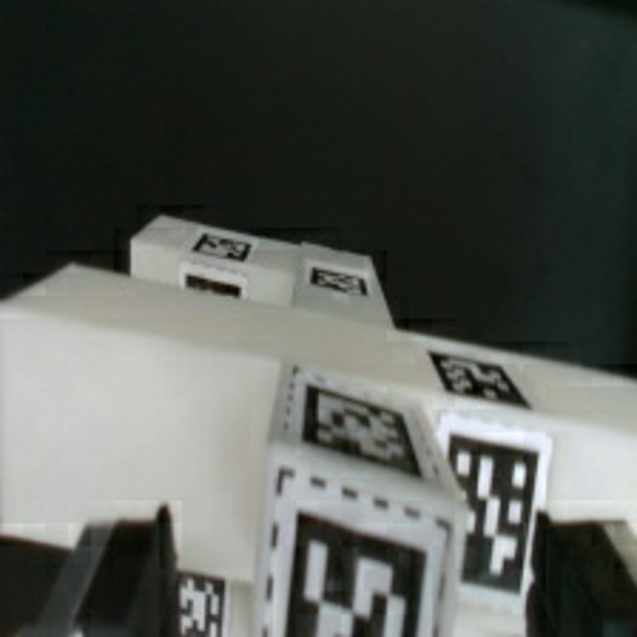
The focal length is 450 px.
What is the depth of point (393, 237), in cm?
19.3
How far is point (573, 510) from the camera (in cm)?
11.2
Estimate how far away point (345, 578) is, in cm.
7.5
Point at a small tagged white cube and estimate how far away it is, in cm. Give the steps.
Position in the image: (365, 516)
Edges: (267, 500), (465, 519)
Size in pixels = √((465 - 267)² + (519 - 500)²) = 199 px
Actual size ≈ 3.2 cm
Distance from the camera = focal length × actual size / size in pixels = 450 × 3.2 / 199 = 7.2 cm
